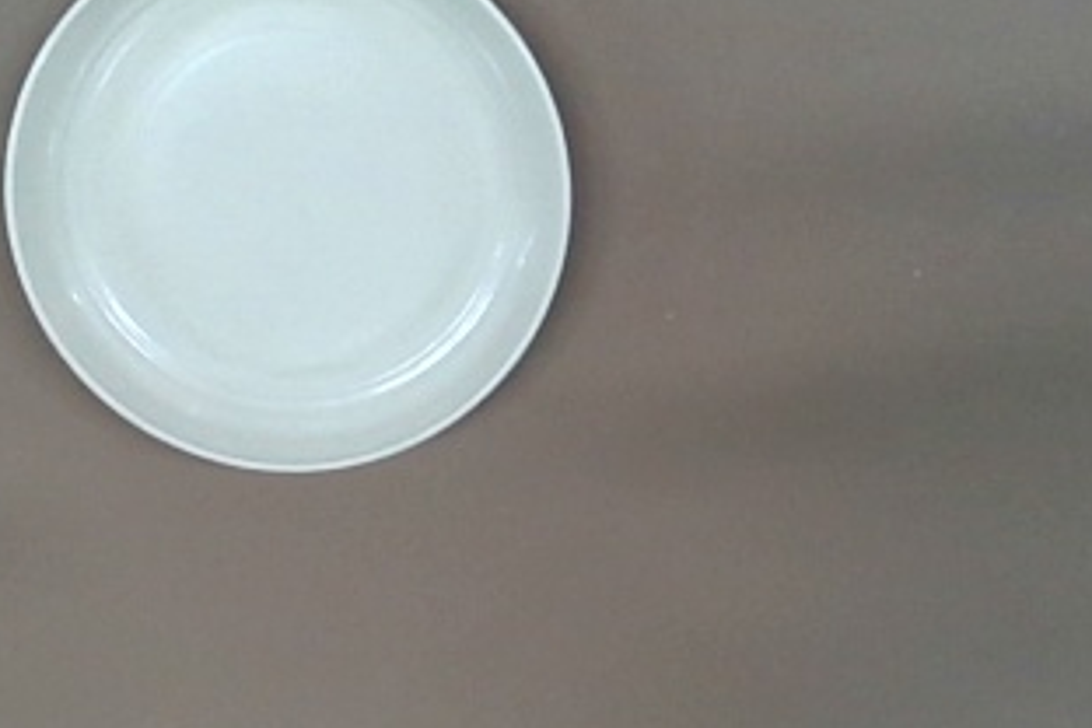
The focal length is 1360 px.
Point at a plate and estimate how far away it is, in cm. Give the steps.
Position in the image: (285, 187)
Opposite edges: (5, 192), (568, 192)
Apparent span = 568 - 5 = 563 px
Physical span ≈ 19.8 cm
Depth = focal length * physical span / apparent span = 1360 * 19.8 / 563 = 47.8 cm
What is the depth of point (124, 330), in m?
0.51
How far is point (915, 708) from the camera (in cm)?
56.6
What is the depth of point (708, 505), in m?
0.54
